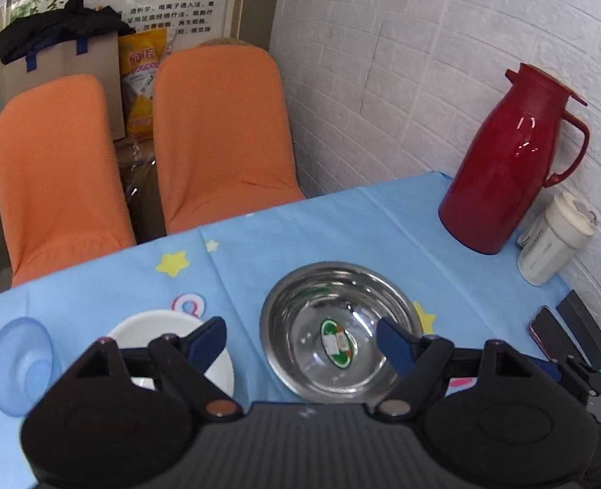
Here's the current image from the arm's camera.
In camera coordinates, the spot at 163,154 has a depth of 64 centimeters.
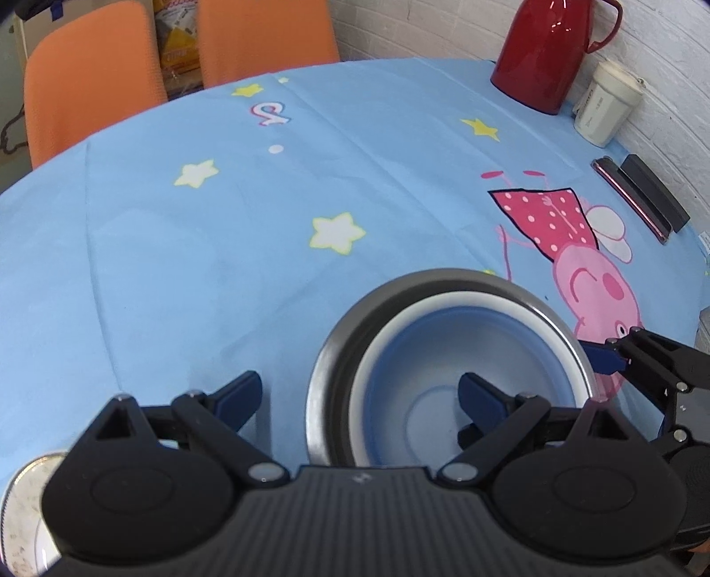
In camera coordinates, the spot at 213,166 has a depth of 24 centimeters.
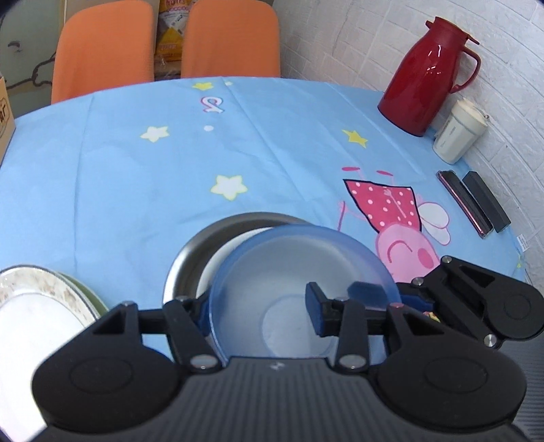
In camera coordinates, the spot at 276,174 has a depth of 29 centimeters.
